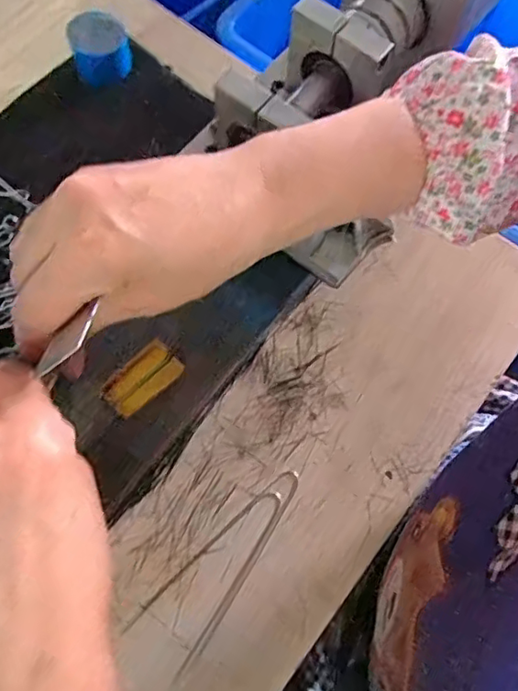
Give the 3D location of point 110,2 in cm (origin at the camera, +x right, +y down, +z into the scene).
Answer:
(-14.2, -32.9, 54.4)

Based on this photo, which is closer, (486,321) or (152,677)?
(152,677)

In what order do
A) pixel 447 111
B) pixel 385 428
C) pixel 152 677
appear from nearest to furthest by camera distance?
pixel 447 111, pixel 152 677, pixel 385 428

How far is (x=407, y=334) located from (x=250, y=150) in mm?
249

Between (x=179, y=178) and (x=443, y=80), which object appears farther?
(x=443, y=80)

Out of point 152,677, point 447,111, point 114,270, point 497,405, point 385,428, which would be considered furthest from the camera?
point 497,405

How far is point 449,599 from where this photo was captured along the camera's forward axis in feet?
0.85

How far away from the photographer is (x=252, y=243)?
0.792 ft

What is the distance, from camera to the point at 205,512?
40.8cm

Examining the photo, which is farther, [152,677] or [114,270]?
[152,677]

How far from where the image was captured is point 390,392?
0.44m

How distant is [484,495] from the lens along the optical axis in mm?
284

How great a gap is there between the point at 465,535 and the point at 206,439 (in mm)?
205

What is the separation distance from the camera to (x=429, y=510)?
0.33m

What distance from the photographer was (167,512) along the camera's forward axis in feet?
1.34

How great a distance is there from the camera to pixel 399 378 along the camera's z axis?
0.44 metres

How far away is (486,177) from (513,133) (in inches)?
1.02

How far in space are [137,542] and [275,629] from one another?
11.2cm

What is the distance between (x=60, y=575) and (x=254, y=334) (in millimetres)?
253

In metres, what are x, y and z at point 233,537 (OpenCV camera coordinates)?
(-0.018, 0.137, 0.404)

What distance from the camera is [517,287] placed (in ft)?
1.54

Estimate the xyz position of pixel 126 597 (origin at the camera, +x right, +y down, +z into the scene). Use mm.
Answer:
(-91, 173, 389)

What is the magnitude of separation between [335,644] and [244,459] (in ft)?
0.51
